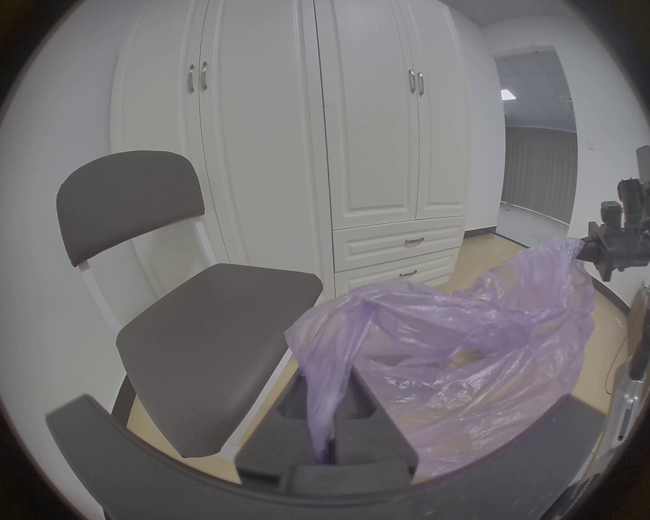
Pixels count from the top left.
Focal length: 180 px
The surface at (x=284, y=122) and the surface at (x=230, y=325) are 582 mm apart.
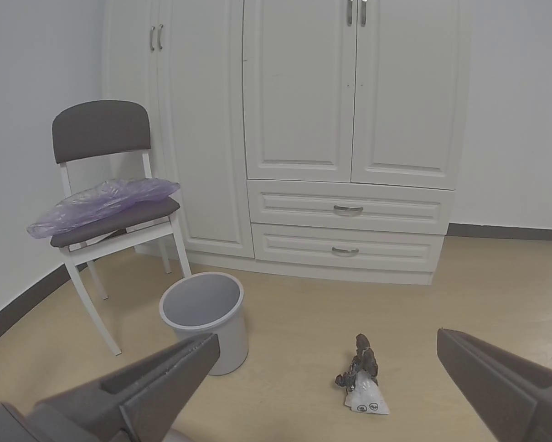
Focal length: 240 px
The surface at (x=245, y=170) and the surface at (x=475, y=105) are 1328 mm apart.
